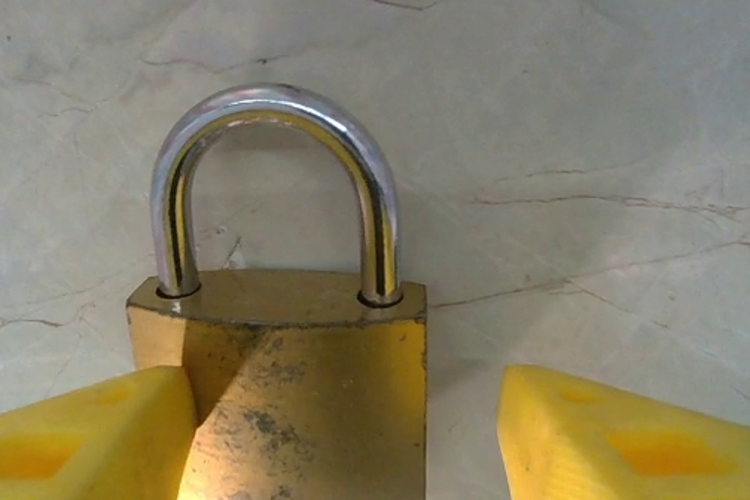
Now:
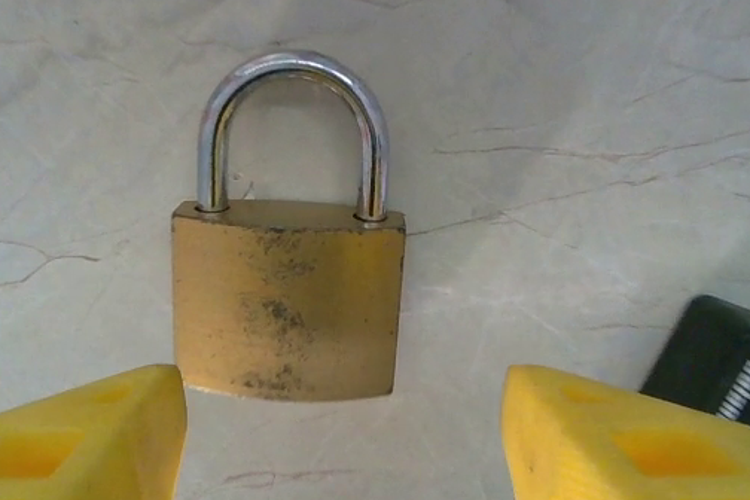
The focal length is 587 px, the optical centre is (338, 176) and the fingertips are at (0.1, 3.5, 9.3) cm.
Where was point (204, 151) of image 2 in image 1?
[158, 223]
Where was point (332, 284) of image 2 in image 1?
[330, 392]
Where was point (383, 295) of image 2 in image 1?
[400, 402]
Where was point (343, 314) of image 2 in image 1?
[348, 427]
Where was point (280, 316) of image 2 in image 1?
[267, 429]
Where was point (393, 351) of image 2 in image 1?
[421, 465]
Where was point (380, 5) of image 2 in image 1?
[400, 6]
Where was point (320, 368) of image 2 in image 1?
[325, 490]
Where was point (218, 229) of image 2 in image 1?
[179, 325]
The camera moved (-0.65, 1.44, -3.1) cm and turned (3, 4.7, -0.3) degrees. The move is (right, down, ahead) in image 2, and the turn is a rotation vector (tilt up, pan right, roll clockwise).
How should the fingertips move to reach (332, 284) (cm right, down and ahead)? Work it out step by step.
In image 1: (330, 392)
Lens distortion: small
Corrected for the turn = (330, 392) rotated by (-3, -4.7, 0.3) degrees = (280, 429)
Parallax in y = 429 − 284 = 145 px
Pixels from centre = 429 − 176 = 253 px
Depth = (focal length × move down − pixels from centre × move ahead) ÷ parallax = (587 × 1.44 − 253 × (-3.1)) ÷ 145 = (845.28 − (-784.3)) ÷ 145 = 1629.58 ÷ 145 = 11.2 cm
Right of the camera = (x − centre x) × depth ÷ focal length = (332 − 338) × 11.2 ÷ 587 = -0.1 cm
Down from the camera = (y − centre y) × depth ÷ focal length = (284 − 176) × 11.2 ÷ 587 = 2.1 cm
Offset = (right, down, depth) − fingertips = (-0.1, 2.1, 11.2) − (0.1, 3.5, 9.3) = (-0.2, -1.4, 1.9) cm
Is that point where the fingertips would close? no
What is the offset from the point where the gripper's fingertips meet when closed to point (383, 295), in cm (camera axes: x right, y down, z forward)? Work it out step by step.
In image 1: (400, 402)
Lens distortion: small
Corrected for the turn = (400, 402) rotated by (-3, -4.7, 0.3) degrees = (351, 437)
Parallax in y = 437 − 295 = 142 px
Pixels from centre = 437 − 176 = 261 px
Depth = (focal length × move down − pixels from centre × move ahead) ÷ parallax = (587 × 1.44 − 261 × (-3.1)) ÷ 142 = (845.28 − (-809.1)) ÷ 142 = 1654.38 ÷ 142 = 11.7 cm
Right of the camera = (x − centre x) × depth ÷ focal length = (383 − 338) × 11.7 ÷ 587 = 0.9 cm
Down from the camera = (y − centre y) × depth ÷ focal length = (295 − 176) × 11.7 ÷ 587 = 2.4 cm
Offset = (right, down, depth) − fingertips = (0.9, 2.4, 11.7) − (0.1, 3.5, 9.3) = (0.8, -1.1, 2.4) cm
Is that point where the fingertips would close? no
